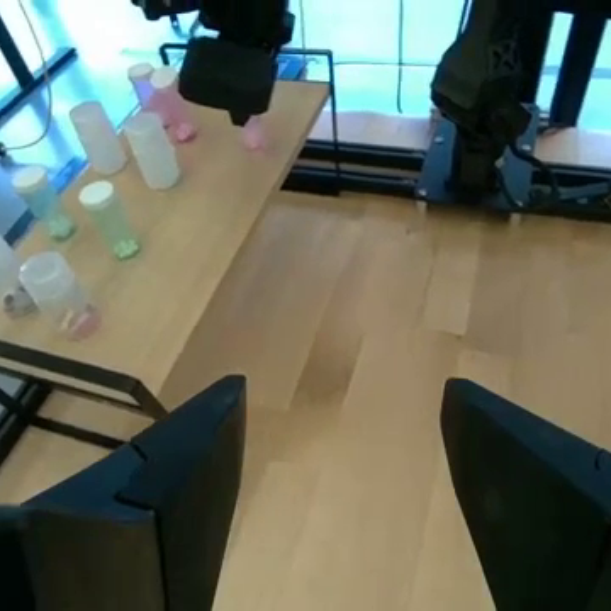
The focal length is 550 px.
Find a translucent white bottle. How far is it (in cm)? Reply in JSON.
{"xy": [48, 279], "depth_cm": 36.5}
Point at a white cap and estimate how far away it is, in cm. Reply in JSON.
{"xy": [29, 177], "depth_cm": 43.4}
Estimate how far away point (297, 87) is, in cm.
58.4
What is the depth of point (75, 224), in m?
0.49
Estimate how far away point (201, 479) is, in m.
0.07
